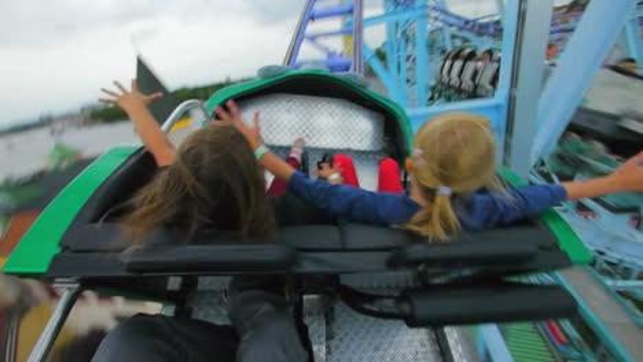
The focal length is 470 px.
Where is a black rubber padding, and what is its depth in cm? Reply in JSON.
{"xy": [488, 305], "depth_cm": 89.7}
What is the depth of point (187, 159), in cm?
99.0
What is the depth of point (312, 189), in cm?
124.8
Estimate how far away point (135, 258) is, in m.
0.874
